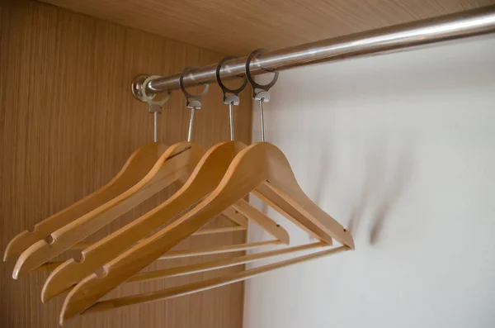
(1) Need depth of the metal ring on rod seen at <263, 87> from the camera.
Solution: approximately 38.6 centimeters
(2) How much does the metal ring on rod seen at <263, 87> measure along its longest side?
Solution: approximately 5.8 centimeters
